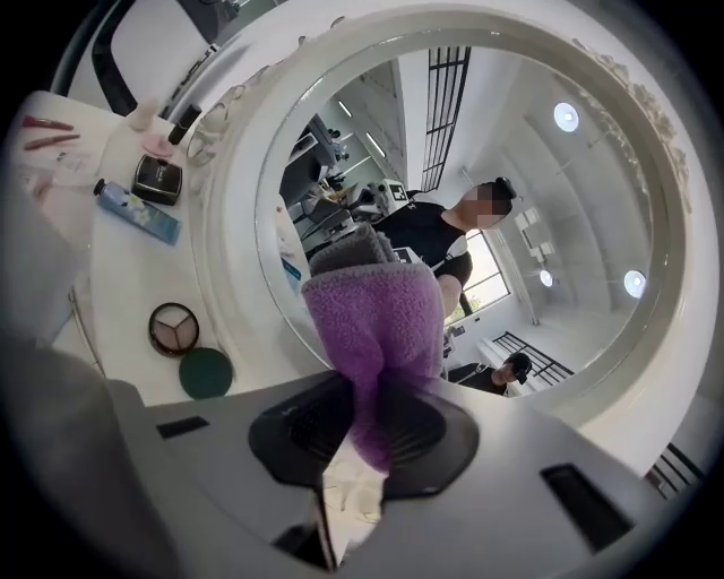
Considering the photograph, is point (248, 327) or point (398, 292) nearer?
point (398, 292)

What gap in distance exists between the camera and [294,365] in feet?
0.390

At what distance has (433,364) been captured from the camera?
0.317 ft

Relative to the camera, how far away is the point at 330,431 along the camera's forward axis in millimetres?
76

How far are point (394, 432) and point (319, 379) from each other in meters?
0.053

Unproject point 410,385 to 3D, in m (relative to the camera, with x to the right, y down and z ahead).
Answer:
(0.023, 0.049, 0.078)

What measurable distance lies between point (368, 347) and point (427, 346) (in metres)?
0.035

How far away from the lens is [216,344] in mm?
139

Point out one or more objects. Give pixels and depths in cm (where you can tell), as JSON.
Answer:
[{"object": "tube", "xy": [136, 210]}, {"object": "green lid", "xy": [204, 372]}, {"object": "open compact", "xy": [172, 329]}, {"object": "cloth", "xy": [372, 329], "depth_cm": 9.5}, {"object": "mirror", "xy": [510, 170]}]

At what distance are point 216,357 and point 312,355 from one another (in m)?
0.105

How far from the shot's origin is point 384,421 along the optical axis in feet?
0.291

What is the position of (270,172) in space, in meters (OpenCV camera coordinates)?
(-0.101, -0.124, 0.150)

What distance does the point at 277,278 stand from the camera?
150mm

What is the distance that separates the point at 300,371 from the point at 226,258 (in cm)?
10.8

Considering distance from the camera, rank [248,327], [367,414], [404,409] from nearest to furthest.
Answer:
[404,409] < [367,414] < [248,327]

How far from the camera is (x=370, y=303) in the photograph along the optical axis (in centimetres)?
9.4

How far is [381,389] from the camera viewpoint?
9.1cm

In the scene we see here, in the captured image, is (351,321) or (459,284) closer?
(351,321)
